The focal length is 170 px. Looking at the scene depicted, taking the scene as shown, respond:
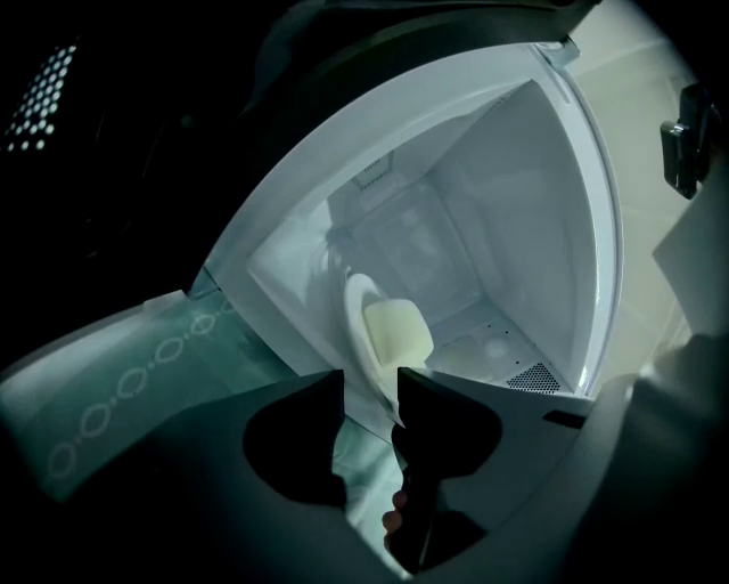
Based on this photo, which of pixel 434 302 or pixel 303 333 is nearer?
pixel 303 333

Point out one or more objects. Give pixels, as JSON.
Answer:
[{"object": "pale green patterned cloth", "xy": [114, 388]}, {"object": "white plate", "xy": [357, 325]}]

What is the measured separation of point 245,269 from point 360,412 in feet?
0.425

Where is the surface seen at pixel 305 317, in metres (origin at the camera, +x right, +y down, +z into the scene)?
(-0.037, 0.018, 0.103)

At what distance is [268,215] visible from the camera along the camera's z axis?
0.066 metres

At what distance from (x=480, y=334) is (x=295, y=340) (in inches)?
12.03

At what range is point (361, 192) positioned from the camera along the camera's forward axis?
0.795 feet

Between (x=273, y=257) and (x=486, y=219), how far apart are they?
0.266 m

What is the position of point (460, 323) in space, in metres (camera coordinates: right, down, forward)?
(0.194, 0.070, 0.321)

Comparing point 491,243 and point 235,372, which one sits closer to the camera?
point 235,372

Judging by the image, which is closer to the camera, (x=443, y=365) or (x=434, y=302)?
(x=443, y=365)

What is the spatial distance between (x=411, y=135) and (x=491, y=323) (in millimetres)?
326

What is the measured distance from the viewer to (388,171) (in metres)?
0.224

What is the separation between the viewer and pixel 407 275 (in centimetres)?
35.0

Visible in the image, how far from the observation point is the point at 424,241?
31.9 cm

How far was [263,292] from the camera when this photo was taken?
0.287 ft

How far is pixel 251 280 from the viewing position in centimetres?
8.4

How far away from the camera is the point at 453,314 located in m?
0.354
